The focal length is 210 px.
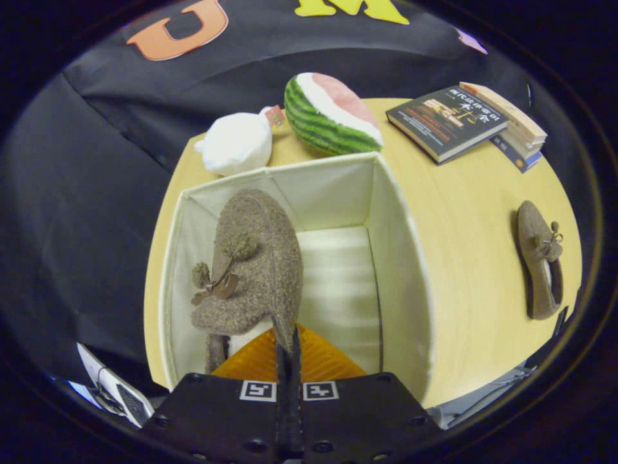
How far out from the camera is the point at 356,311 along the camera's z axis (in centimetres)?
24.3

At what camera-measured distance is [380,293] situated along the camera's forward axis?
0.24 meters

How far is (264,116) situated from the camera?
1.136 ft

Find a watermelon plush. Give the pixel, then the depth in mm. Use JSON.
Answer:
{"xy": [331, 115], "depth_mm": 269}

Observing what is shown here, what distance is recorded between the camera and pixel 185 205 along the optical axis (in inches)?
7.28

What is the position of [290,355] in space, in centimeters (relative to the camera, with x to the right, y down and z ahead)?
(-0.9, 7.6, 9.2)

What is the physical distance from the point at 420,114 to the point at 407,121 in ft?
0.14

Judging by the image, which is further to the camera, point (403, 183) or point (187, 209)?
point (403, 183)

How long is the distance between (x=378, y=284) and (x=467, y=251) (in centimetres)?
16.2

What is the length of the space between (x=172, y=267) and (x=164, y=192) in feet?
2.59

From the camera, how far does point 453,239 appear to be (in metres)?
0.26

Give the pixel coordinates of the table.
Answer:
(475, 258)

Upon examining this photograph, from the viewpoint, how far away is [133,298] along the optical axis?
1.845 feet

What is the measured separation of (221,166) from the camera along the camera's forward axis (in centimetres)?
32.6

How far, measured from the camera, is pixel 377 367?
201mm

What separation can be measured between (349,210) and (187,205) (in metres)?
0.19

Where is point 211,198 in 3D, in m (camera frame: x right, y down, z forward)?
(-0.104, -0.042, 0.202)

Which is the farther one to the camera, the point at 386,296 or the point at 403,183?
the point at 403,183

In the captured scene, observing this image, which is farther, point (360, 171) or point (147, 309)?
point (147, 309)
